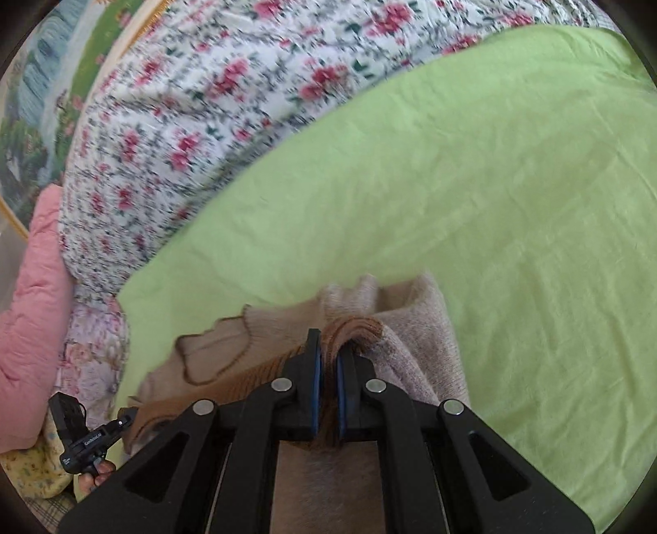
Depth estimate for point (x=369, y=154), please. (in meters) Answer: approx. 0.221 m
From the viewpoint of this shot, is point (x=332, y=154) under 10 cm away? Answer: nope
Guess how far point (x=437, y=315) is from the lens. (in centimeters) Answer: approx. 10.6 cm
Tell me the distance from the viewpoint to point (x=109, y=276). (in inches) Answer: approx. 18.3 in
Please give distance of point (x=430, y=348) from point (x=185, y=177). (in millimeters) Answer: approx. 324 mm
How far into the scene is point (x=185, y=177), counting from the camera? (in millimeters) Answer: approx. 275 mm
